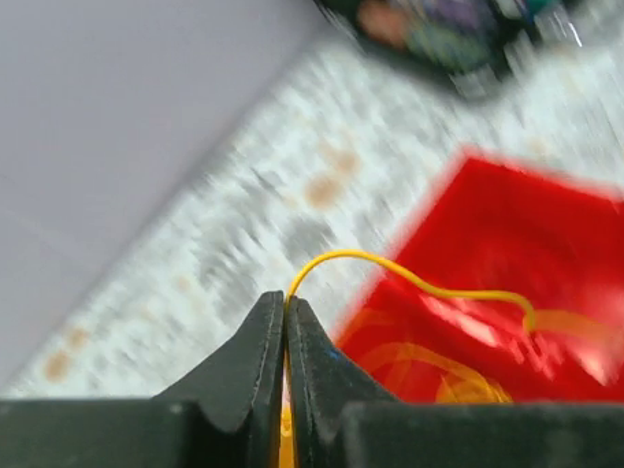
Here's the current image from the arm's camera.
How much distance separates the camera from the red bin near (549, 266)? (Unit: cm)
42.9 centimetres or so.
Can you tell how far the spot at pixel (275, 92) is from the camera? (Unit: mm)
The depth is 701 millimetres.
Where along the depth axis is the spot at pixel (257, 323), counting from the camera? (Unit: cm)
11.6 centimetres or so.
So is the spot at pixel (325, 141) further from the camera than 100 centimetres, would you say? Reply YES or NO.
NO
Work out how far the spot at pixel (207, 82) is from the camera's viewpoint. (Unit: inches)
Close to 25.5 inches.
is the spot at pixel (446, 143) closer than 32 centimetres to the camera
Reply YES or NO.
NO
